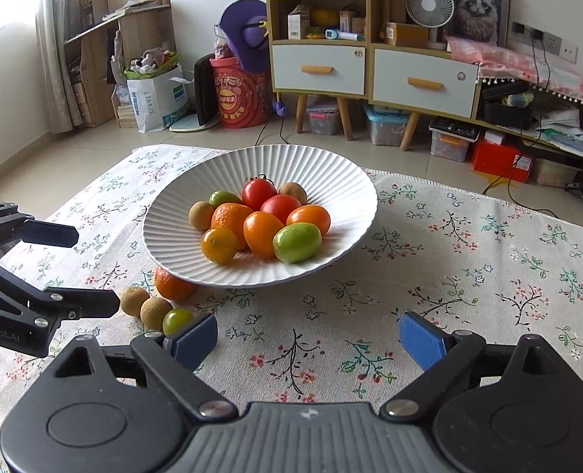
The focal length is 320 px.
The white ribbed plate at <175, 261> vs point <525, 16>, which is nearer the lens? I'd say the white ribbed plate at <175, 261>.
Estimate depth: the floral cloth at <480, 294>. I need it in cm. About 22.8 centimeters from the camera.
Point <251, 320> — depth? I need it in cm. Close to 22.6 centimeters.
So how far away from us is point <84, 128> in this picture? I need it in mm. Its depth is about 1846 millimeters.
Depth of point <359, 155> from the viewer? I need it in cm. Point <359, 155> sits about 112.3 centimeters away.
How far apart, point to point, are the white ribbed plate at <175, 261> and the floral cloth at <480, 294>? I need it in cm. Around 24.8 centimeters.
